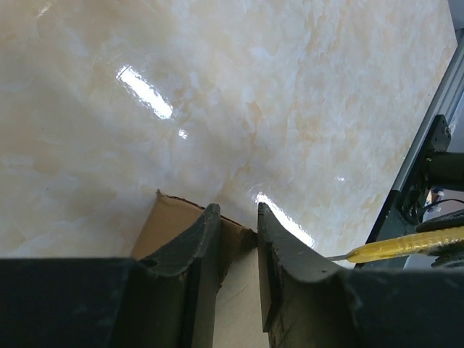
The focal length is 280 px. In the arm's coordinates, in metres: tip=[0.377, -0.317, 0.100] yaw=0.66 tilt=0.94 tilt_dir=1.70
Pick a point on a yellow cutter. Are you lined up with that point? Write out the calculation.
Yellow cutter: at (406, 245)
Spot straight below the gripper: (174, 189)
Gap right in the image ≈ 0.083 m
Gap up in the image ≈ -0.022 m
Image right, in the arm's axes = (cos(yaw), sin(yaw)) = (cos(0.66), sin(0.66)) = (0.790, 0.613)
Image up, in the arm's axes = (-sin(yaw), cos(yaw)) = (-0.613, 0.790)
Move = gap right × image right + gap up × image up = 0.083 × (0.790, 0.613) + (-0.022) × (-0.613, 0.790) = (0.079, 0.033) m
Target = tip + move = (0.377, -0.317) + (0.079, 0.033) = (0.456, -0.284) m
Distance to move = √(0.079² + 0.033²) = 0.086 m
Lined up (within 0.02 m)? 0.086 ≥ 0.02, so no
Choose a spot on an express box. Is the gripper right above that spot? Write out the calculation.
Express box: at (174, 226)
Spot straight below the gripper: (174, 189)
Gap right in the image ≈ -0.012 m
Gap up in the image ≈ -0.021 m
Image right, in the arm's axes = (cos(yaw), sin(yaw)) = (cos(0.66), sin(0.66)) = (0.790, 0.613)
Image up, in the arm's axes = (-sin(yaw), cos(yaw)) = (-0.613, 0.790)
Move = gap right × image right + gap up × image up = -0.012 × (0.790, 0.613) + (-0.021) × (-0.613, 0.790) = (0.003, -0.024) m
Target = tip + move = (0.377, -0.317) + (0.003, -0.024) = (0.380, -0.341) m
Distance to move = √(0.003² + (-0.024)²) = 0.024 m
Lined up (within 0.02 m)? 0.024 ≥ 0.02, so no
